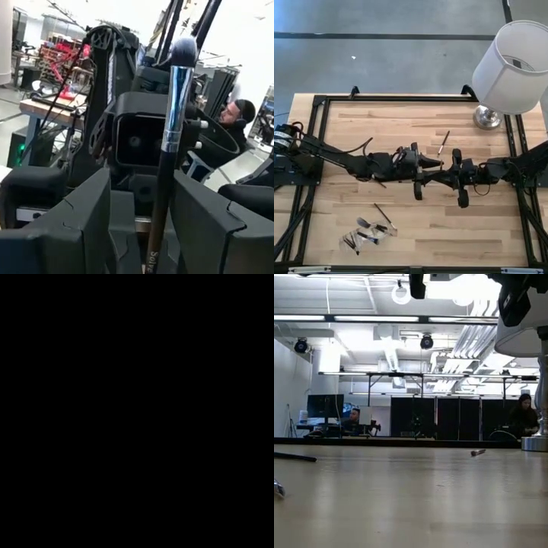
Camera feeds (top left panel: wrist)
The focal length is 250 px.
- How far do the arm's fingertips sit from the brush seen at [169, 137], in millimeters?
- The brush seen at [169, 137] is 28 millimeters away.
